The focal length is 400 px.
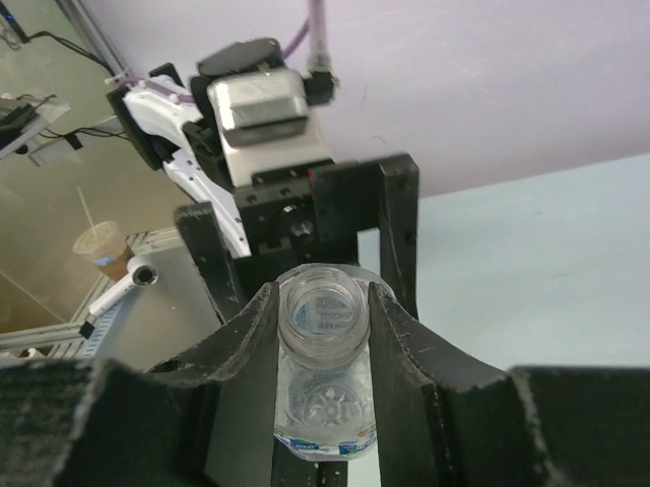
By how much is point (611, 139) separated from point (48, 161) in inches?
42.10

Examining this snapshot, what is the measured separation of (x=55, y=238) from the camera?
113.1cm

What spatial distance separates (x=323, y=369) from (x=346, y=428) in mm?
32

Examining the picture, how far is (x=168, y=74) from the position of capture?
51.0 cm

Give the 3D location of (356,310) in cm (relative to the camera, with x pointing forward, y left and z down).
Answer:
(15.7, -1.1, 2.6)

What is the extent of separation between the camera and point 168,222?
0.993m

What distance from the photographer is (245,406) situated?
0.255 feet

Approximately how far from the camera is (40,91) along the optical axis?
73.4 centimetres

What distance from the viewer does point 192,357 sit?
0.079 m

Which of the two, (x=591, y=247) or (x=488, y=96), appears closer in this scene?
(x=591, y=247)

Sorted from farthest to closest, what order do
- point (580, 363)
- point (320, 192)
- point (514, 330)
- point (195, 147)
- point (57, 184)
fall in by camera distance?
point (57, 184)
point (514, 330)
point (580, 363)
point (195, 147)
point (320, 192)

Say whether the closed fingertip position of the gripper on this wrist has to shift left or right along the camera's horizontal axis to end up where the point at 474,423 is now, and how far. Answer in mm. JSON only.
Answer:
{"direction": "right", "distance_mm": 19}

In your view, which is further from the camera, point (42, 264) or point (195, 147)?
point (42, 264)

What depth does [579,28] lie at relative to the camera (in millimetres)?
624

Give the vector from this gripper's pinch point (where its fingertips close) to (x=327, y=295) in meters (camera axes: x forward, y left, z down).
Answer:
(0.006, 0.000, 0.003)

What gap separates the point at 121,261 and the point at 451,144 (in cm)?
72.0

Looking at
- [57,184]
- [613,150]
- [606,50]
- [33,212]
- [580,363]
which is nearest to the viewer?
[580,363]

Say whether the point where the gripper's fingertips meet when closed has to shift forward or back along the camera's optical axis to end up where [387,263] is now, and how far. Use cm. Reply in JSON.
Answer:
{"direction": "forward", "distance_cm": 10.3}

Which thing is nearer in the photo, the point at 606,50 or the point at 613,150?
the point at 606,50

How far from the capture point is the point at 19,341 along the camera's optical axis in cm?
82.5

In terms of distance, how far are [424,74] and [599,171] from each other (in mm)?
361

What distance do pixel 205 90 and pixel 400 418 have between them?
0.842 ft

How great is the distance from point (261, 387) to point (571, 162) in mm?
871

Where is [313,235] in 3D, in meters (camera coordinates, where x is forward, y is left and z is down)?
(0.267, 0.011, -0.007)

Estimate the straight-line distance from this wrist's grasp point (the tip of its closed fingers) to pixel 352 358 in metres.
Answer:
0.030

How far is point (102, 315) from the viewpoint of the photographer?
0.812m

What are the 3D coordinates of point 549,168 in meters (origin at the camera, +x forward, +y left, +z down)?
(0.795, -0.445, -0.156)
